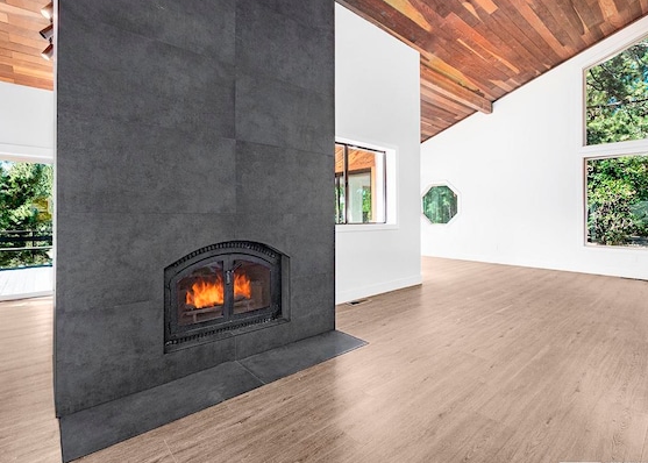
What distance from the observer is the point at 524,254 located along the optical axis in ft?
23.6

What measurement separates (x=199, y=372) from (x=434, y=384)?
160cm

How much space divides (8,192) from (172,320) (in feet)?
13.4

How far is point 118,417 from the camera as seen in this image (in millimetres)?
1716

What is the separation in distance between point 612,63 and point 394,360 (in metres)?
7.18

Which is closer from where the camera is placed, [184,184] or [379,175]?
[184,184]

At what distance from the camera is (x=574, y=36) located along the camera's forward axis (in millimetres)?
5801

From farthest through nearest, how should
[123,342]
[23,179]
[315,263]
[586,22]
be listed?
[586,22]
[23,179]
[315,263]
[123,342]

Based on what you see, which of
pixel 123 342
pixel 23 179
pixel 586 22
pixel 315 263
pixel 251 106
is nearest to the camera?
pixel 123 342

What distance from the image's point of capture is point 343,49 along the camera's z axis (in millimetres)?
3986

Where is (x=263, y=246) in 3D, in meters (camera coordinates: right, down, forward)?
(-0.51, 0.12, 2.64)

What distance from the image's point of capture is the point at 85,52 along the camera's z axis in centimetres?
176

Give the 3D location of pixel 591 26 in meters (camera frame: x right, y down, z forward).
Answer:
(4.47, -3.45, 5.61)

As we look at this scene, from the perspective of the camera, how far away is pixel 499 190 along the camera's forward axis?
757cm

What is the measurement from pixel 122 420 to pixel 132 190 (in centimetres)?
131

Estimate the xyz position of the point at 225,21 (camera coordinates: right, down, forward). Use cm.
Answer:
(-74, -156, 233)

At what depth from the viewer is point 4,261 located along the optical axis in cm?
433

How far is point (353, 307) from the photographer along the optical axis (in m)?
3.88

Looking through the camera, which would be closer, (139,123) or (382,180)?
(139,123)

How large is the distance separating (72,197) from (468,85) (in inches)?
278

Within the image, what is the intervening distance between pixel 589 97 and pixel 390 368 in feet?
23.1

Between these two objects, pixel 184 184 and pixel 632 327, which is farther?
pixel 632 327

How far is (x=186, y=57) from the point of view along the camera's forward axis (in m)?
2.14
